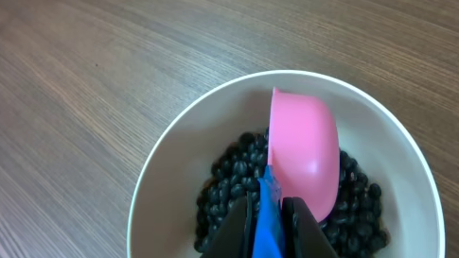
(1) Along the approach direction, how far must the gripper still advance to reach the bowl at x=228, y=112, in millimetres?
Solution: About 122 millimetres
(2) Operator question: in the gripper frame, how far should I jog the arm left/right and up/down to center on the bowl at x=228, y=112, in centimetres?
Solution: Left: 3.2 centimetres / down: 2.8 centimetres
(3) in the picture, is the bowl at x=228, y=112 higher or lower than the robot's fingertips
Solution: Higher
